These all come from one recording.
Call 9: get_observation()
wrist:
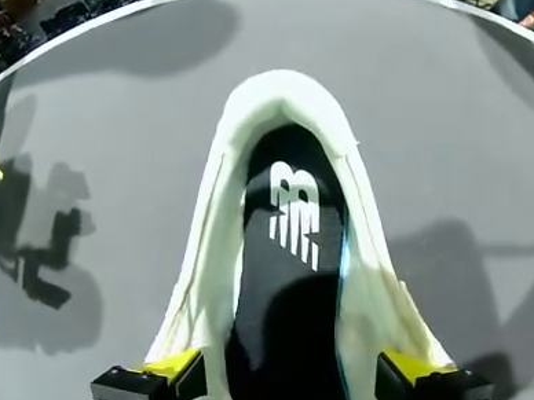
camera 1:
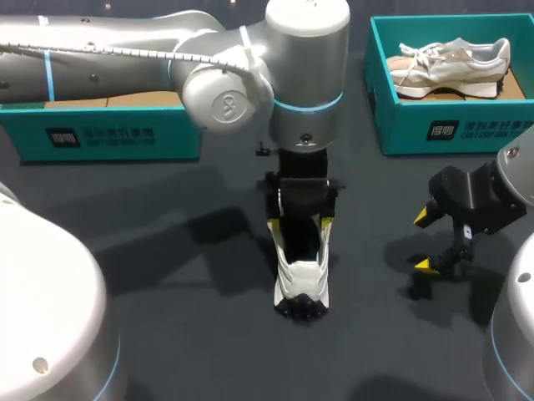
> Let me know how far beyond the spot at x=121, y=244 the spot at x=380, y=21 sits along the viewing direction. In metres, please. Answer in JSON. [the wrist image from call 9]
{"estimate_m": 0.041}
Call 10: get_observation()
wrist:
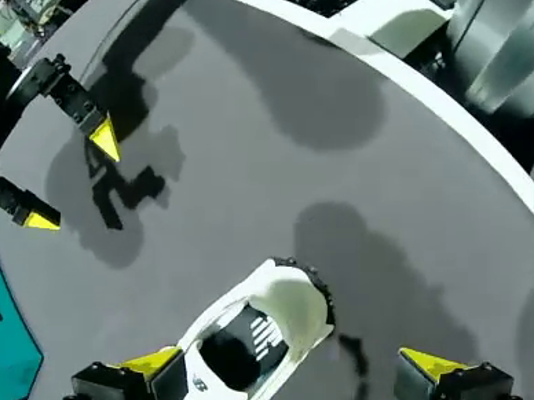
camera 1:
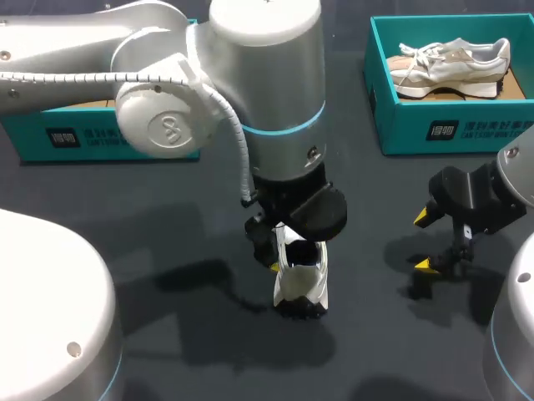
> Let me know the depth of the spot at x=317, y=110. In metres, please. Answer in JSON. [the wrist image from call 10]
{"estimate_m": 0.319}
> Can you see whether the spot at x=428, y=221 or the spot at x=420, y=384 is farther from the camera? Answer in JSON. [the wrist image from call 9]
{"estimate": "spot at x=428, y=221"}
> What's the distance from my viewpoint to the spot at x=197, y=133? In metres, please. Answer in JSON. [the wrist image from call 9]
{"estimate_m": 0.235}
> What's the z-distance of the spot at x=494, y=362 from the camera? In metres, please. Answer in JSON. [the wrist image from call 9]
{"estimate_m": 0.157}
